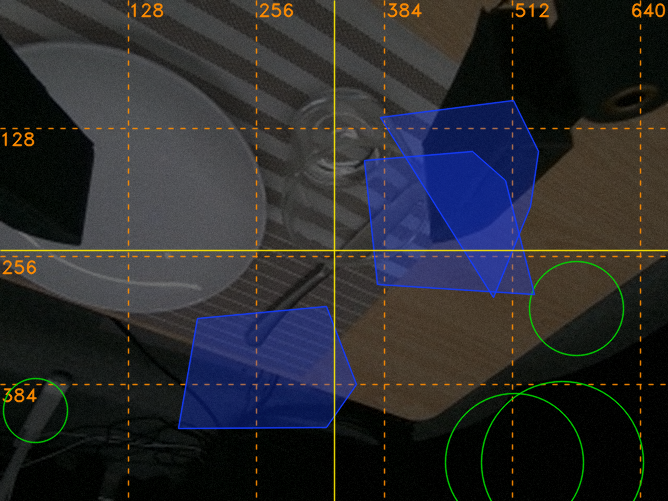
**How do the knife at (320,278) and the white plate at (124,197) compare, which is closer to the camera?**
The white plate.

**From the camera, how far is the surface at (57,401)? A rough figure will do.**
Roughly 146 centimeters.

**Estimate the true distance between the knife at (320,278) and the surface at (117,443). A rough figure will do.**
Roughly 172 centimeters.

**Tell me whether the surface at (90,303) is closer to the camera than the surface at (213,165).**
No.

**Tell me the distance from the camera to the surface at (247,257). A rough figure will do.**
Roughly 32 centimeters.

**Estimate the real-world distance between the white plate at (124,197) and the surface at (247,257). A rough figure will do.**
Roughly 9 centimeters.

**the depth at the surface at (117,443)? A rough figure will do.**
Roughly 168 centimeters.

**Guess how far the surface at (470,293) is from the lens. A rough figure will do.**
Roughly 39 centimeters.

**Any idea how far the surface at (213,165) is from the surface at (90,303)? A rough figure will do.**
Roughly 15 centimeters.

